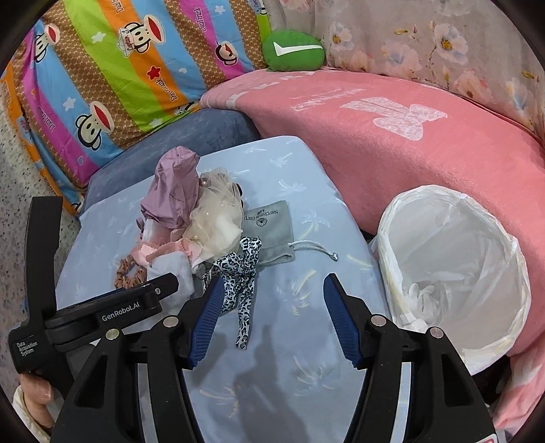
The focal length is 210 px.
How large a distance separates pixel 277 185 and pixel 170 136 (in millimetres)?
665

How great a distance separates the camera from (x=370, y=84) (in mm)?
568

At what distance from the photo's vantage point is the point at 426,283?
1.166 feet

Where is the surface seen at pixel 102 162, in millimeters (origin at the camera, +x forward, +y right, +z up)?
(711, -809, 315)

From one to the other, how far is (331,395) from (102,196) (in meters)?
0.775

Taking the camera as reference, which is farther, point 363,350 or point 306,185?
point 306,185

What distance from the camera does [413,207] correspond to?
25.4cm

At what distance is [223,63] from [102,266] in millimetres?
1061

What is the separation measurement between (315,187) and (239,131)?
53.8 centimetres

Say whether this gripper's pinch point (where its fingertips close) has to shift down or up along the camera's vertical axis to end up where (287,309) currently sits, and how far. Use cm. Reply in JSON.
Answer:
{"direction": "down", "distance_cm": 4.4}

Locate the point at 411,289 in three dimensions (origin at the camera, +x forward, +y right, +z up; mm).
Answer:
(380, 302, -131)

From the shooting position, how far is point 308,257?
0.784ft

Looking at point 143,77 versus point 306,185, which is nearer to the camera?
point 306,185

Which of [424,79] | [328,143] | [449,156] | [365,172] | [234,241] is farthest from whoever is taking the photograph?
[424,79]

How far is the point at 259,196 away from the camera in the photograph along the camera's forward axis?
32.8 centimetres

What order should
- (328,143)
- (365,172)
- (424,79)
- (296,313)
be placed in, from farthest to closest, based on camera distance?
(424,79), (328,143), (365,172), (296,313)

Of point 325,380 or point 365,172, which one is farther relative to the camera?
point 365,172

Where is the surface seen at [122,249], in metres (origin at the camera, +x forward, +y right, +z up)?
(0.316, -0.281, -0.037)

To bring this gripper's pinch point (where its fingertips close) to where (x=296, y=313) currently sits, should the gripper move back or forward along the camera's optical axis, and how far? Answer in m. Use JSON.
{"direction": "forward", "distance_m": 0.069}

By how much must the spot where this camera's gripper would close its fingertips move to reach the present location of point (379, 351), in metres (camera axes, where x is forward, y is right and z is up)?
(-0.070, 0.037, -0.007)

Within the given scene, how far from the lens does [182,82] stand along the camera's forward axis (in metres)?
0.762

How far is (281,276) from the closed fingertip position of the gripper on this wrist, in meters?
0.102

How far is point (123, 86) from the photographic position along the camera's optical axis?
573 mm

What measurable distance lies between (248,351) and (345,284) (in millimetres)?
121

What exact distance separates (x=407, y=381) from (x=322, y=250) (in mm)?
174

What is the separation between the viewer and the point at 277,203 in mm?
294

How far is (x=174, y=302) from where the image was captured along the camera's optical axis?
0.200 meters
